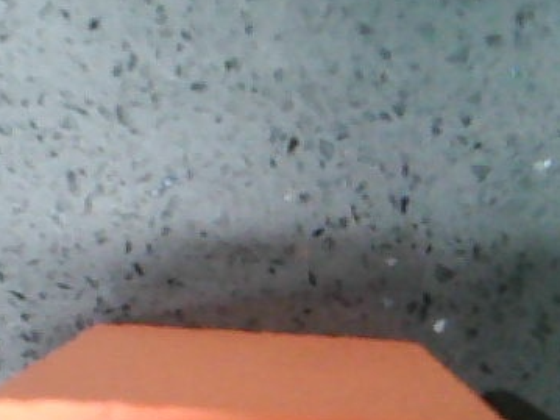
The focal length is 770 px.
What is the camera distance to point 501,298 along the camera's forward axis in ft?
0.468

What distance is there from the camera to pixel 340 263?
0.142 metres

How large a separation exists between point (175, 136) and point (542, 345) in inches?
3.01

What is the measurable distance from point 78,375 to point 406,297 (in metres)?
0.068

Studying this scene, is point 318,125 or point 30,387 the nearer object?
point 30,387

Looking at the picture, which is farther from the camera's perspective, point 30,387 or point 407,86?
point 407,86

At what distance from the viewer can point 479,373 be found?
0.142 meters

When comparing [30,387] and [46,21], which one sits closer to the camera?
[30,387]

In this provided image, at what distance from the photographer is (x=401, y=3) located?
143 millimetres

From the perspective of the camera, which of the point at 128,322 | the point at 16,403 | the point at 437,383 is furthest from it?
the point at 128,322

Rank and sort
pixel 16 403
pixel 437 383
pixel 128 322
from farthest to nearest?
pixel 128 322 > pixel 437 383 > pixel 16 403

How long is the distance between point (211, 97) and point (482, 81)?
0.049 meters

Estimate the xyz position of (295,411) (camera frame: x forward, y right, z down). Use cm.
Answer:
(8.4, 0.2, 2.2)

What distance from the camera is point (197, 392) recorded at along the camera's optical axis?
0.291 feet

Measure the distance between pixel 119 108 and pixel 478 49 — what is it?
66 millimetres

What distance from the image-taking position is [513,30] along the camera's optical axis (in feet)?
0.471

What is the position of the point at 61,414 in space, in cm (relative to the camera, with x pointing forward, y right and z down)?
(8.1, -2.4, 2.2)

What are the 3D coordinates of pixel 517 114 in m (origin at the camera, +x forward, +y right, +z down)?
(0.143, 0.042, -0.017)

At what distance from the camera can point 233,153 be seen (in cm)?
14.2

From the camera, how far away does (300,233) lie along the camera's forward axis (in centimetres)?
14.2

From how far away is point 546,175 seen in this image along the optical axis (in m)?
0.143

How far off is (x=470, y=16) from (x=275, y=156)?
4.3cm
